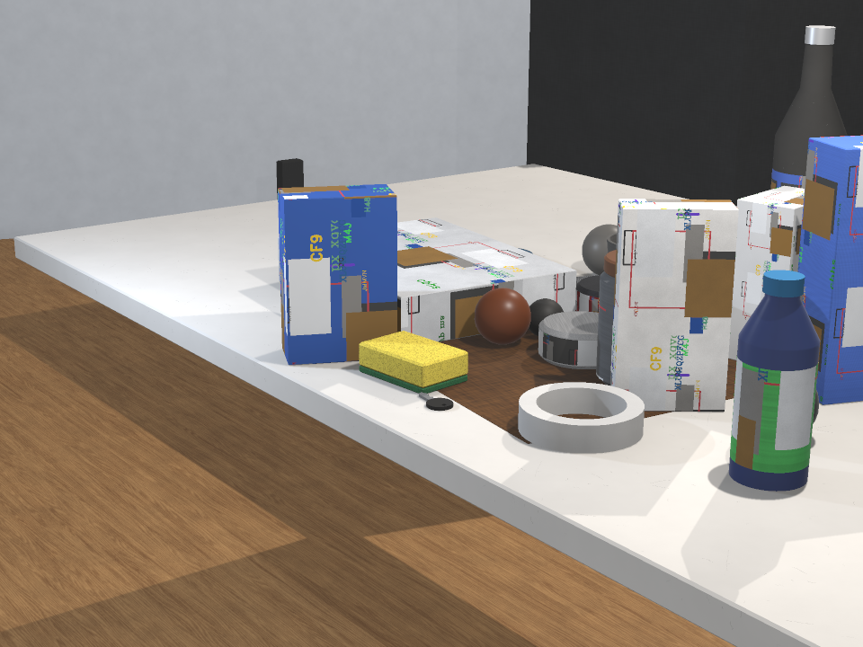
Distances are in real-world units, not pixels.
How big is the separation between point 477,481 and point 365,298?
0.299m

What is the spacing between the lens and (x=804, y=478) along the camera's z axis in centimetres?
106.5

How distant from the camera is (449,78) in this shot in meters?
4.703

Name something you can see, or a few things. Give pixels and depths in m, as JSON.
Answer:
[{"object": "sponge", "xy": [413, 362], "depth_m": 1.257}, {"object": "key", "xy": [436, 403], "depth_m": 1.228}]

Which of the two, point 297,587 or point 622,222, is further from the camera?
point 297,587

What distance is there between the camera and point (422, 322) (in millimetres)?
1389

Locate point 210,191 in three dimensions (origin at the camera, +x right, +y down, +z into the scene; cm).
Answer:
(-72.6, -43.3, 458.9)

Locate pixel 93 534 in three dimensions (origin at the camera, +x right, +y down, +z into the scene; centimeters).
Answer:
(-58.2, 36.2, 239.8)

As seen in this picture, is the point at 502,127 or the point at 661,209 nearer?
the point at 661,209

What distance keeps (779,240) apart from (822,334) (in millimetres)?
111

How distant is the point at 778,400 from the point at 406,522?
1474 millimetres

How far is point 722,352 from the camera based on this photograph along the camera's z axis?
1.202 metres

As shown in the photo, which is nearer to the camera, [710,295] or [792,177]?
[710,295]

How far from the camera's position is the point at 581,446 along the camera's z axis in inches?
44.27

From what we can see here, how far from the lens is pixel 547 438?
44.61 inches

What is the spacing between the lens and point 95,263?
1.700 meters

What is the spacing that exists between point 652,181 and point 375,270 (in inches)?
55.23

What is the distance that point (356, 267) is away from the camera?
131.9 cm
